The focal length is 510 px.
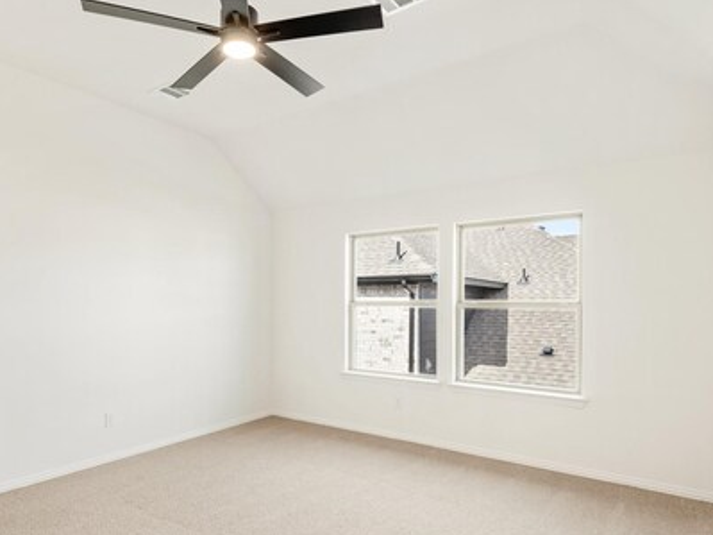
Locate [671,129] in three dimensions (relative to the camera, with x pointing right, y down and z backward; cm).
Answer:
(215, -94, -394)

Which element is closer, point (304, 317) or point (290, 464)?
point (290, 464)

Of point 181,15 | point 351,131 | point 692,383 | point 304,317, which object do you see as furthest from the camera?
point 304,317

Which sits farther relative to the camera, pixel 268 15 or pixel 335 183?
pixel 335 183

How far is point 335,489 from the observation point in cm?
375

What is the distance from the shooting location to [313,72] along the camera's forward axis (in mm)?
3856

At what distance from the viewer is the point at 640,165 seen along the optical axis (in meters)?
4.22

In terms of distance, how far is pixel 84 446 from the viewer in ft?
12.9

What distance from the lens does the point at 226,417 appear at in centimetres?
537

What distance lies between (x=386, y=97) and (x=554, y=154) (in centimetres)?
142

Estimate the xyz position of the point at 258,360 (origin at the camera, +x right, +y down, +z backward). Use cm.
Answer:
(-117, 110, -586)

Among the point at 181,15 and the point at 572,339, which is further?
the point at 572,339

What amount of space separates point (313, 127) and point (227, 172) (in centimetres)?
128

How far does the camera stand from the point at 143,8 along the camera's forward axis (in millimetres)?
2912

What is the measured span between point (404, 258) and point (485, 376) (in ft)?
4.80

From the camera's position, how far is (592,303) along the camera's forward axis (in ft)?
14.2

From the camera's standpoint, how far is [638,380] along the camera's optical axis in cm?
411

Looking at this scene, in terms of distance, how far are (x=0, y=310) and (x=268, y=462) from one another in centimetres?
245

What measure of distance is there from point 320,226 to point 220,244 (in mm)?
1145

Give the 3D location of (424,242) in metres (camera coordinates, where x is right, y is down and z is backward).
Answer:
(0.66, -0.24, -5.40)

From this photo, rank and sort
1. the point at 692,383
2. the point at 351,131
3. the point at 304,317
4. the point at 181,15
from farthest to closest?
1. the point at 304,317
2. the point at 351,131
3. the point at 692,383
4. the point at 181,15

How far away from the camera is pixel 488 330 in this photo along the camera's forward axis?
491 centimetres

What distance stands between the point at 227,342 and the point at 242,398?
2.23 ft
